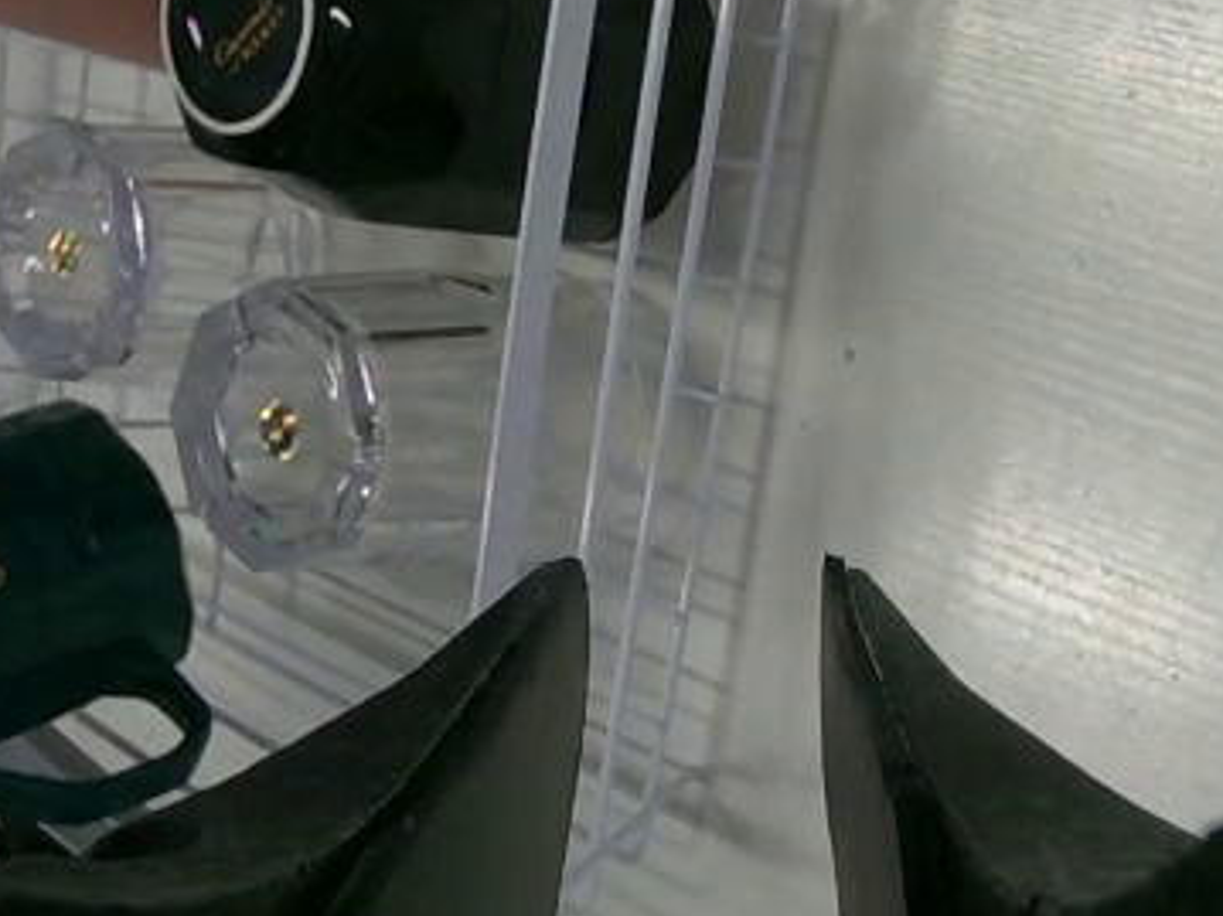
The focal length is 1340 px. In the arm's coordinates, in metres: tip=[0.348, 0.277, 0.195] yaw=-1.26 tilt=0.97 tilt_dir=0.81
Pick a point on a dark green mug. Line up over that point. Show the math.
Dark green mug: pixel (32, 505)
Going straight down, the gripper lands at: (1199, 469)
Offset right in the picture ≈ -0.251 m
Offset up in the picture ≈ -0.013 m
Picture right, in the arm's axes = (cos(yaw), sin(yaw)) = (cos(-1.26), sin(-1.26)) = (0.306, -0.952)
Picture up, in the arm's axes = (-sin(yaw), cos(yaw)) = (0.952, 0.306)
Move = offset right × picture right + offset up × picture up = -0.251 × (0.306, -0.952) + (-0.013) × (0.952, 0.306) = (-0.089, 0.235) m
Target = tip + move = (0.348, 0.277) + (-0.089, 0.235) = (0.259, 0.512) m
Length of the move = √((-0.089)² + 0.235²) = 0.251 m
Lined up to begin with (within 0.02 m)? 0.251 ≥ 0.02, so no
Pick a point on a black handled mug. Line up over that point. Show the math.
Black handled mug: pixel (359, 1)
Going straight down, the gripper lands at: (1199, 469)
Offset right in the picture ≈ -0.120 m
Offset up in the picture ≈ 0.093 m
Picture right, in the arm's axes = (cos(yaw), sin(yaw)) = (cos(-1.26), sin(-1.26)) = (0.306, -0.952)
Picture up, in the arm's axes = (-sin(yaw), cos(yaw)) = (0.952, 0.306)
Move = offset right × picture right + offset up × picture up = -0.120 × (0.306, -0.952) + 0.093 × (0.952, 0.306) = (0.052, 0.143) m
Target = tip + move = (0.348, 0.277) + (0.052, 0.143) = (0.400, 0.420) m
Length of the move = √(0.052² + 0.143²) = 0.152 m
Lined up to begin with (within 0.02 m)? 0.152 ≥ 0.02, so no
